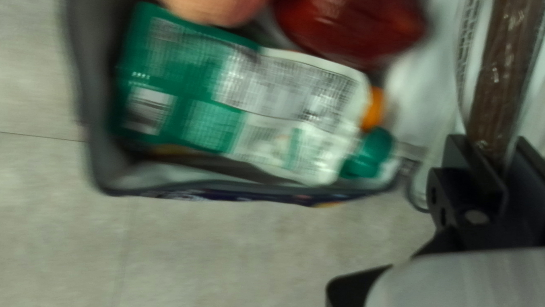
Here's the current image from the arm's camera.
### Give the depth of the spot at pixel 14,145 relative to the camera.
28.3 centimeters

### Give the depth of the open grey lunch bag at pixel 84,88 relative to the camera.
18.9 centimeters

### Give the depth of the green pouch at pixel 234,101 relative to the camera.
23.3 centimeters

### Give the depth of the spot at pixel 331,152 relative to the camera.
25.7 centimeters

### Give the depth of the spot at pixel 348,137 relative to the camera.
25.4 centimeters

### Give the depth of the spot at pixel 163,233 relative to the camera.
34.0 centimeters

